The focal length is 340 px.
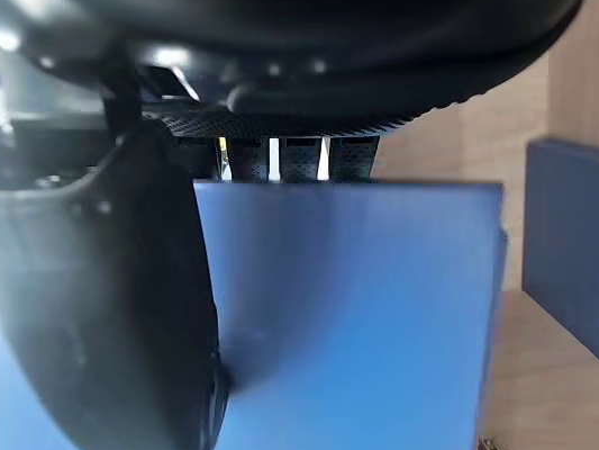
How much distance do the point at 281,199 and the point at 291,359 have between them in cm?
4.8

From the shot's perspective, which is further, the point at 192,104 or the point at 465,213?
the point at 465,213

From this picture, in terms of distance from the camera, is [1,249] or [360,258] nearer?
[1,249]

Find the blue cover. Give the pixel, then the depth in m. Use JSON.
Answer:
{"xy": [368, 338], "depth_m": 0.103}

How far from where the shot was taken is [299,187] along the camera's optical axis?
9.3 cm

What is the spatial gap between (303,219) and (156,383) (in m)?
0.054

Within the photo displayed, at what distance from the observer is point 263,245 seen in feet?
0.310

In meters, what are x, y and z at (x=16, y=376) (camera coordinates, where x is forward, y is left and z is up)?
(0.108, 0.096, -0.051)

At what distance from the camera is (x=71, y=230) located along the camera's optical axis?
47 mm

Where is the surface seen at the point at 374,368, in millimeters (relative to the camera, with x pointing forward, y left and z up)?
(104, -23, -44)

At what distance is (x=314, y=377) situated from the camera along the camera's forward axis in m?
0.103

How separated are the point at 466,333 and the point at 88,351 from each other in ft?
0.332

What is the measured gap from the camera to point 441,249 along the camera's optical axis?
101 millimetres

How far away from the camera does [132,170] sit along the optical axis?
0.170 ft

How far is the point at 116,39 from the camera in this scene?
0.048 metres

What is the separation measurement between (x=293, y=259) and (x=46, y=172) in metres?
0.062

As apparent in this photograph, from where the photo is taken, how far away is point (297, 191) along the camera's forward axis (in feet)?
0.305
